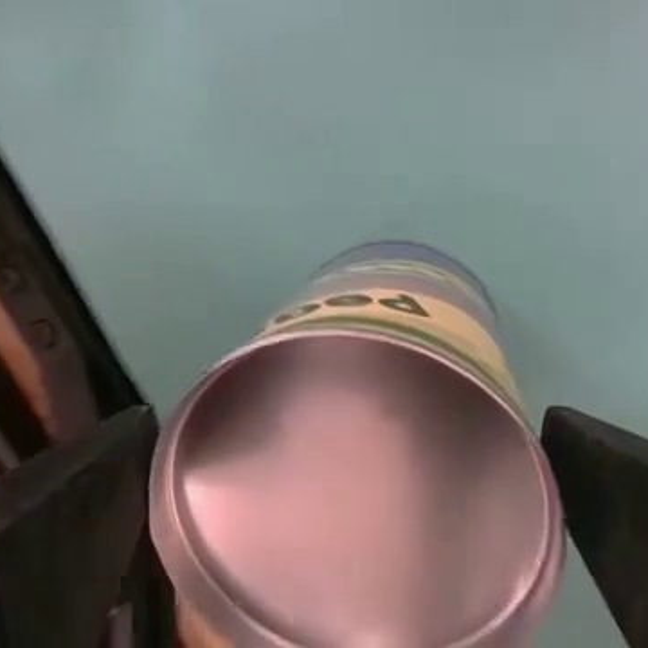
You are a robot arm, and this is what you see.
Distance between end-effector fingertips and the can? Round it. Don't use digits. Two centimetres.
